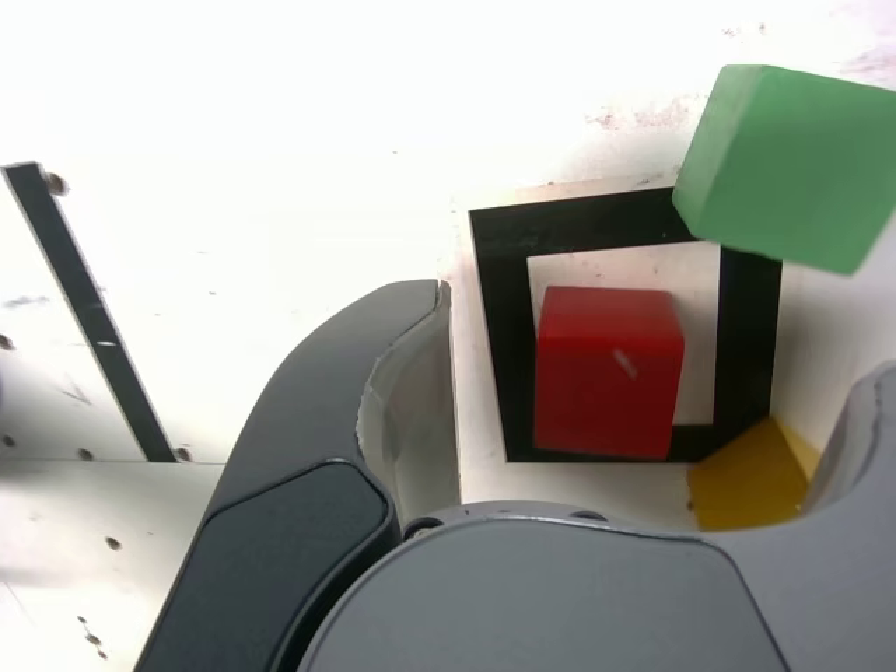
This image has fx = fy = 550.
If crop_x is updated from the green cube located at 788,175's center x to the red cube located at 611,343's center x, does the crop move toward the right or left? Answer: left
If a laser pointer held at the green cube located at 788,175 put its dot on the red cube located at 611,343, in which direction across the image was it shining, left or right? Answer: left
